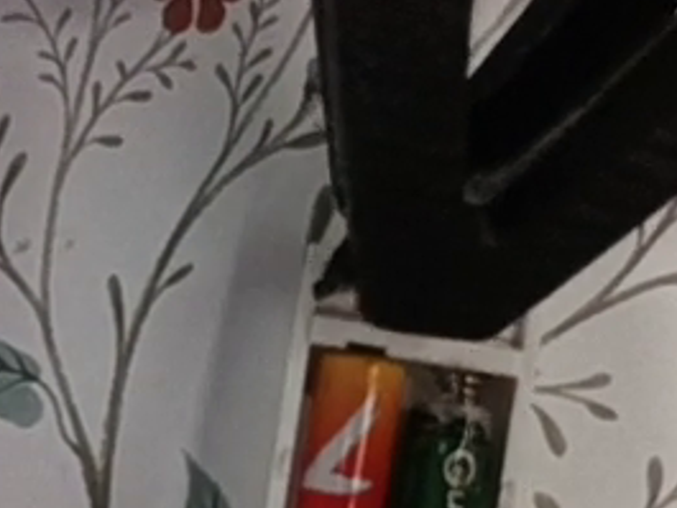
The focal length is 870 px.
pixel (417,195) vs pixel (108,468) farther: Pixel (108,468)
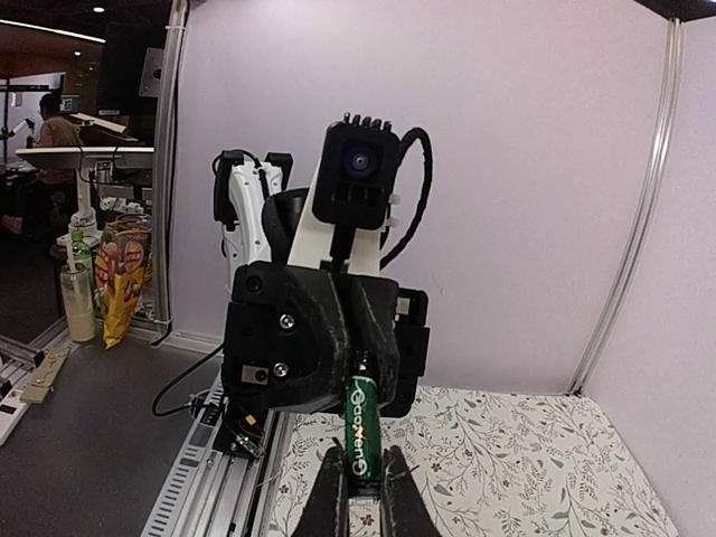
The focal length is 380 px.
pixel (613,153) vs pixel (659,399) farther: Pixel (613,153)
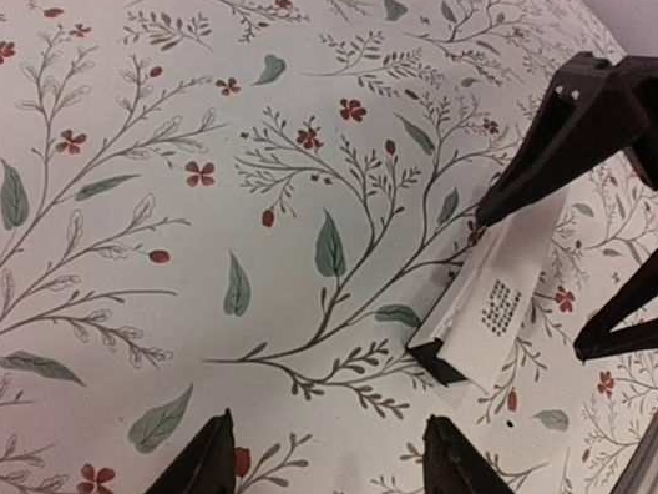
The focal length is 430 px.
pixel (555,414) vs pixel (1,167) farther: Pixel (555,414)
